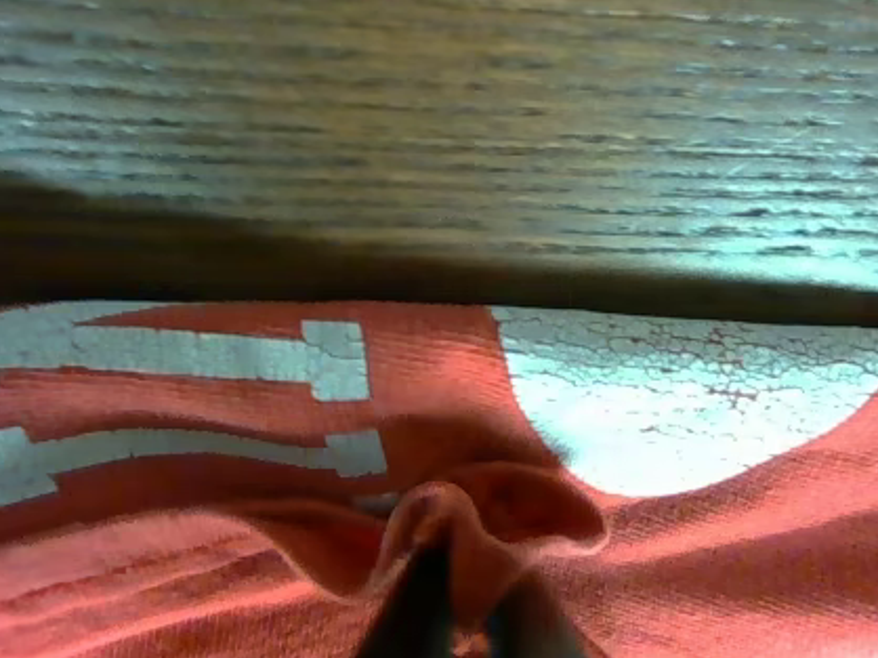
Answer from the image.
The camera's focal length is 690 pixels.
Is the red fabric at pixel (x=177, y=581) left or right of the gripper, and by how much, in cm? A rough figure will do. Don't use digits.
left: four centimetres
